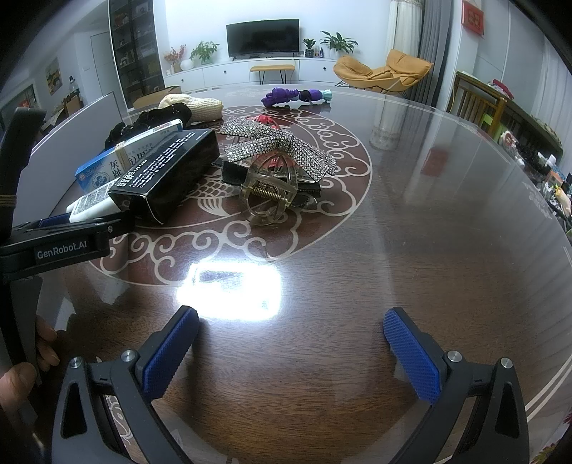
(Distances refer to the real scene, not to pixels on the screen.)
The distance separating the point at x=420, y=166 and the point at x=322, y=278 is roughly 8 inches.
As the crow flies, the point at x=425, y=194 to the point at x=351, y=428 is 8 inches.
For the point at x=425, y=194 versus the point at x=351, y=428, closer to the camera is the point at x=351, y=428.
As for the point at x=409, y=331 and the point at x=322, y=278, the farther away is the point at x=322, y=278.
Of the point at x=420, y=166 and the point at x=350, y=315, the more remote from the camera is the point at x=420, y=166.
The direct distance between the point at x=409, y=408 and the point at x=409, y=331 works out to 2 inches.
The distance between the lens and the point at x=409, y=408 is 3 inches.
